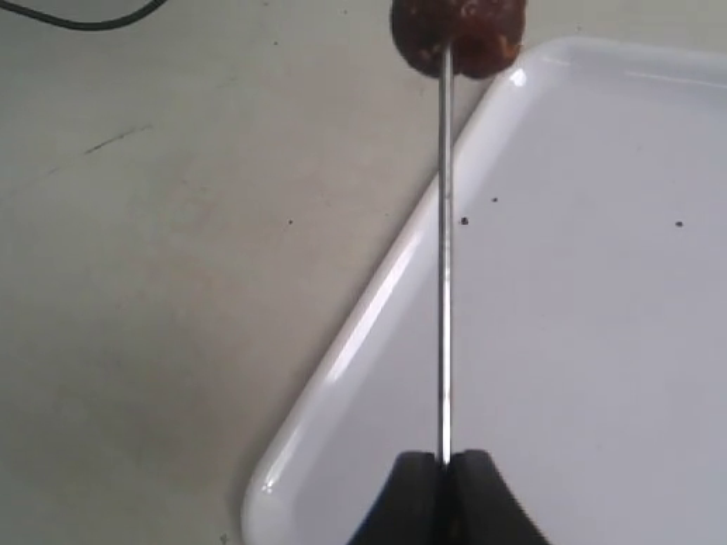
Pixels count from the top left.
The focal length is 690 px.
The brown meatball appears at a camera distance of 4.2 inches.
